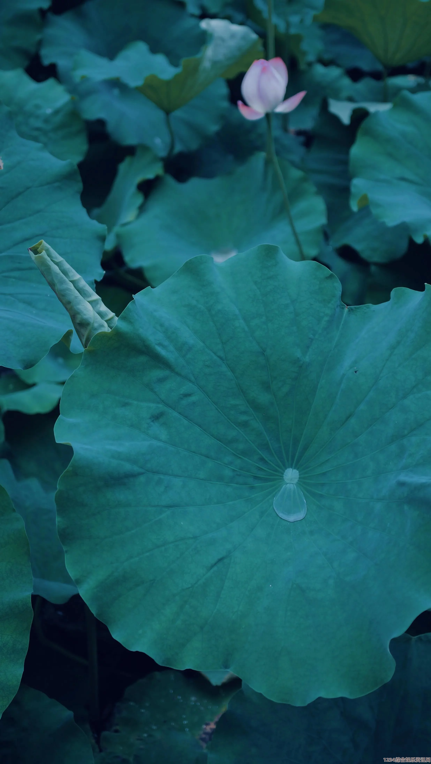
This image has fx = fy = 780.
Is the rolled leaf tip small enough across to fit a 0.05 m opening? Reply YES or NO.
YES
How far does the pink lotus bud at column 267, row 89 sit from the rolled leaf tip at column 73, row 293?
Approximately 0.486 m.
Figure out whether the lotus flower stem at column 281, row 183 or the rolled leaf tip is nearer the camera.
That would be the rolled leaf tip.
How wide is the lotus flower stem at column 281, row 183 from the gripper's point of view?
Somewhere near 0.008 m.
